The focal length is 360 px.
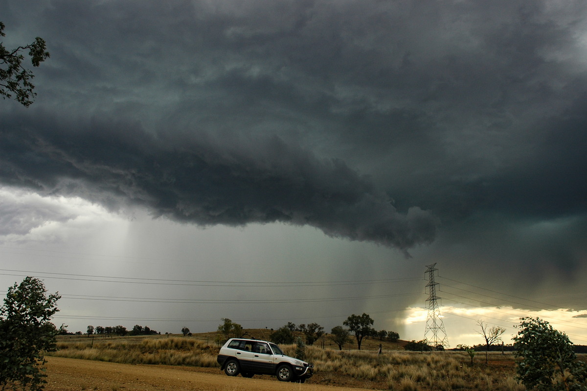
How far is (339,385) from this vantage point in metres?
25.9

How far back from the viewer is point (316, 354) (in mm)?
43125

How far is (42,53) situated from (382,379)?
31.9 meters

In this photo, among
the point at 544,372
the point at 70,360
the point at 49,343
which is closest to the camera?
the point at 49,343

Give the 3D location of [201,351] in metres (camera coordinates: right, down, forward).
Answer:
(-10.52, 17.73, 41.16)

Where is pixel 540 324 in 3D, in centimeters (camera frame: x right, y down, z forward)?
(822, 427, 1199)

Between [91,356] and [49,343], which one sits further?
[91,356]

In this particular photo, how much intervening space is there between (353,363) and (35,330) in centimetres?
3374

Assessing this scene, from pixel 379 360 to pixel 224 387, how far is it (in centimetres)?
2842

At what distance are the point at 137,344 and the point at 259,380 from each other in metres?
28.4

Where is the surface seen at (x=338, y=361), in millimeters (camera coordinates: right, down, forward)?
(4465, 16566, 35969)

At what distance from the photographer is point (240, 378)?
22.3 m

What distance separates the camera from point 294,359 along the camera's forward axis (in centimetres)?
2334

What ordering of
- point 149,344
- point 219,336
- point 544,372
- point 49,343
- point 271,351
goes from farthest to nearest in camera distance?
point 219,336 > point 149,344 > point 271,351 > point 544,372 > point 49,343

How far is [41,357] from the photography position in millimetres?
8609

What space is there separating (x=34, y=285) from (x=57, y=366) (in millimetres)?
18900

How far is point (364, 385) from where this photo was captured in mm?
27031

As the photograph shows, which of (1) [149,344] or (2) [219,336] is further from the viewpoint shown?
(2) [219,336]

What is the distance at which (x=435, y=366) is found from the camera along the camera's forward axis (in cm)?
3547

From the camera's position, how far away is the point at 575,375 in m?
10.8

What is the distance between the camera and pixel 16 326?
8.67m

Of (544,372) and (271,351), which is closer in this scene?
(544,372)

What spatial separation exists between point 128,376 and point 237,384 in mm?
6696
